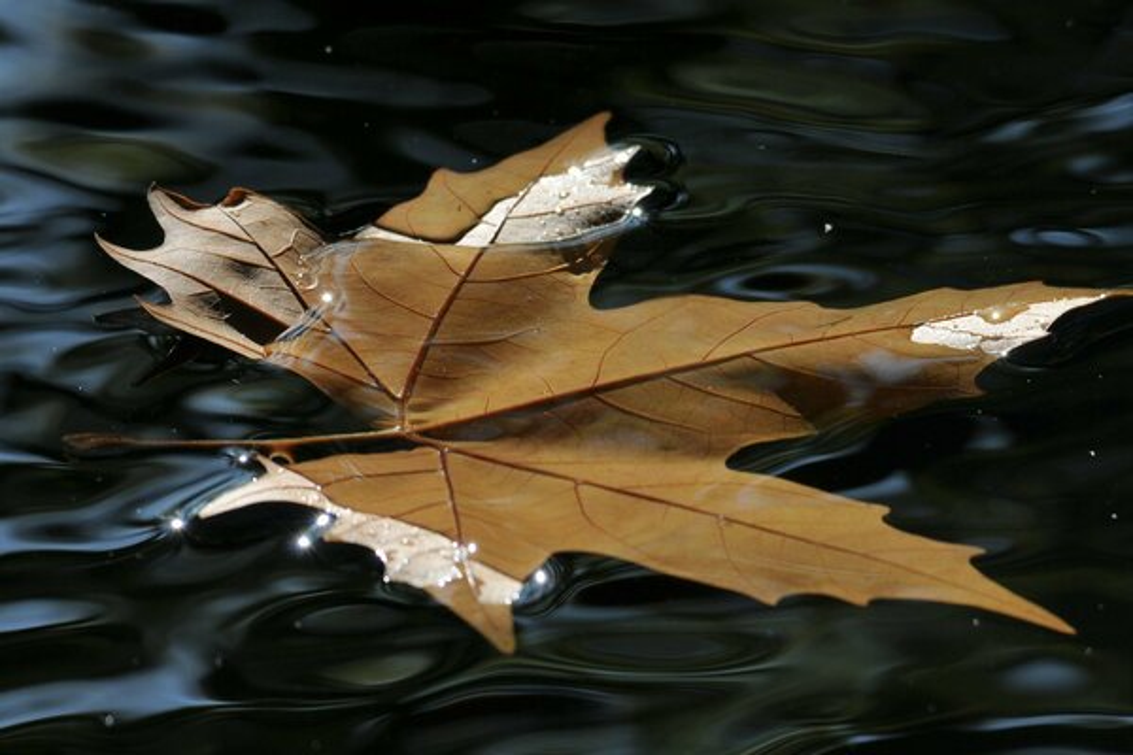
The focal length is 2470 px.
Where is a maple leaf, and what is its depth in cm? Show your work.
Location: (576, 387)
Edges: (108, 251), (1067, 629)
Size in pixels = sqrt((1067 - 108)^2 + (629 - 251)^2) = 1031 px
True size ≈ 17.0 cm
Distance from the camera = focal length * true size / size in pixels = 2470 * 17.0 / 1031 = 40.7 cm
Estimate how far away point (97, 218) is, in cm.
49.7
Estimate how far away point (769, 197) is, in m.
0.496
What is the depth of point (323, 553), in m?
0.387
